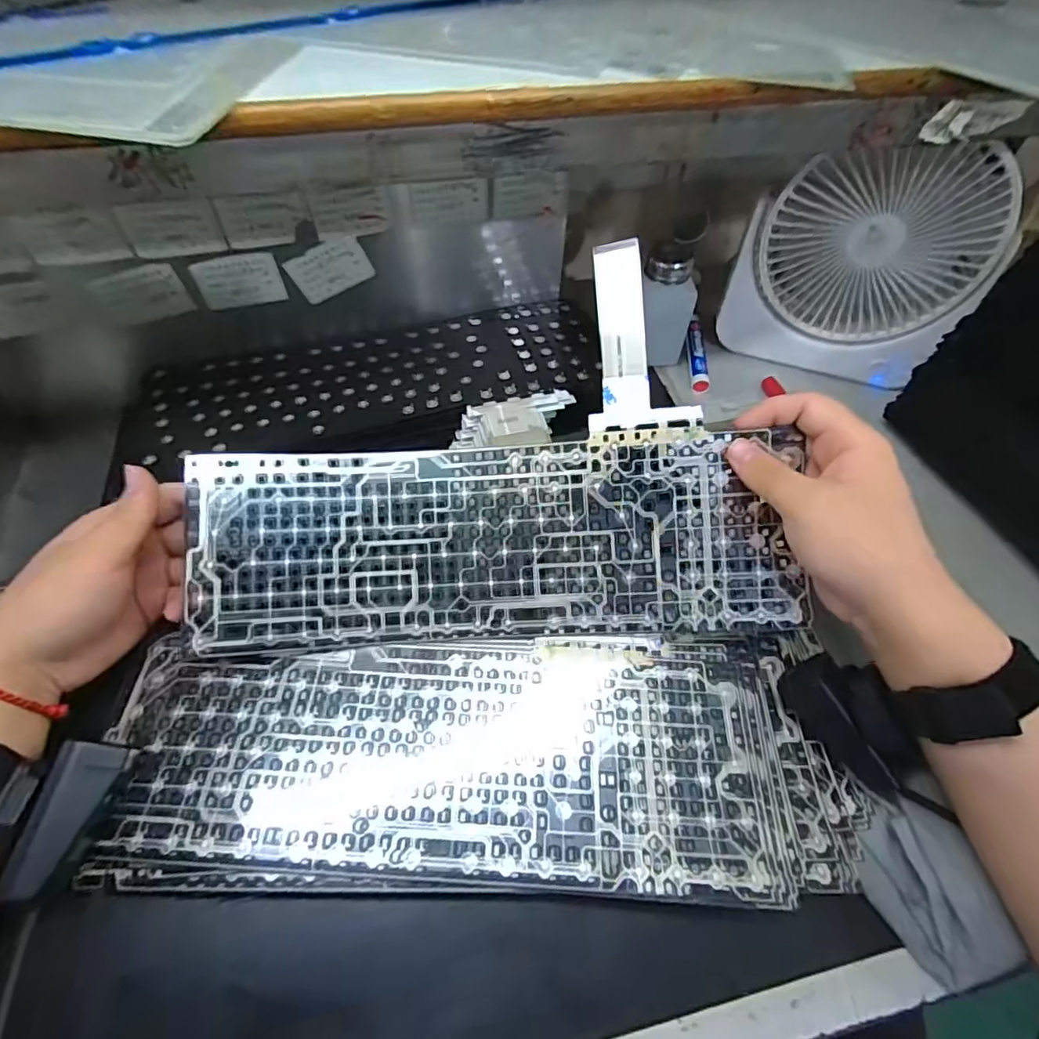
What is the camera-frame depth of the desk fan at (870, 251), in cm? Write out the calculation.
Opposite edges: (735, 259), (1013, 257)
Actual span across the view: about 22.7 cm
Span in pixels = sqrt((1013 - 735)^2 + (259 - 257)^2) = 278 px
Focal length: about 540 px
Depth = focal length * actual span / span in pixels = 540 * 22.7 / 278 = 44.1 cm
